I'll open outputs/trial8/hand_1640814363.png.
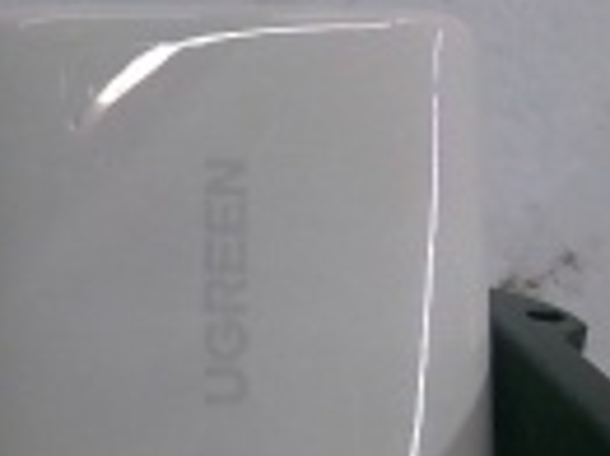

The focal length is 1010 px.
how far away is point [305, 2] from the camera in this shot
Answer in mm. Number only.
137
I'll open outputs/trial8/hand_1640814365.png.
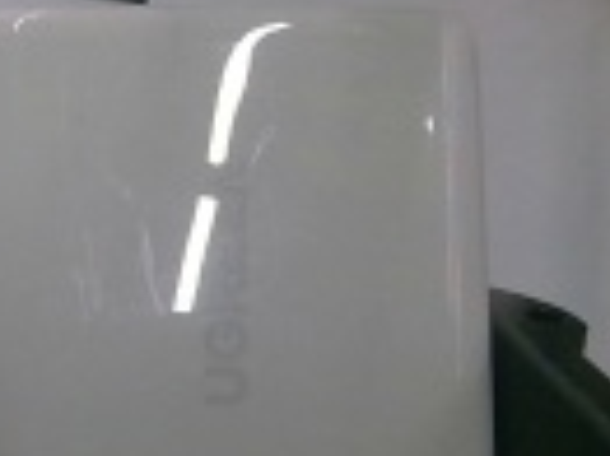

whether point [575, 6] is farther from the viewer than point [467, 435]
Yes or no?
Yes
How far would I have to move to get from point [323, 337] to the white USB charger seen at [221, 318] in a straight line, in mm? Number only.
9
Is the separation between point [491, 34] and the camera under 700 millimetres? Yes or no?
Yes
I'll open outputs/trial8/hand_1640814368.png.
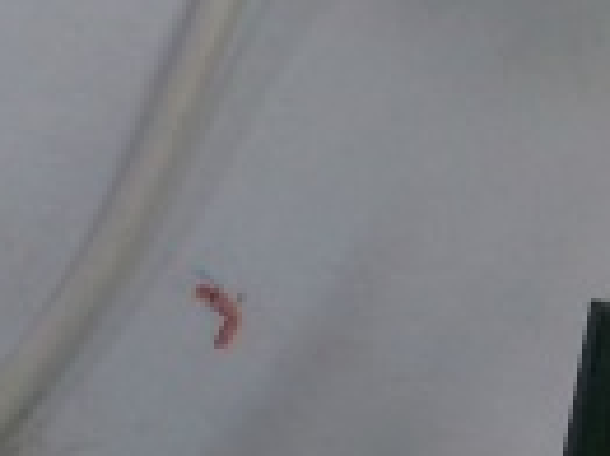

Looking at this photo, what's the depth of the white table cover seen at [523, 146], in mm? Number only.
187
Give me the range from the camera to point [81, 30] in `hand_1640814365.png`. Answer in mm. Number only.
98
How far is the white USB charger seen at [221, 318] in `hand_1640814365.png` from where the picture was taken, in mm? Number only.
93
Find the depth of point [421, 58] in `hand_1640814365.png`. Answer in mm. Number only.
101
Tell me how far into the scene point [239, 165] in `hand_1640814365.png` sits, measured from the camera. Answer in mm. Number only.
96
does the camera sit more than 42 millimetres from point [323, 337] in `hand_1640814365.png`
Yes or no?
Yes
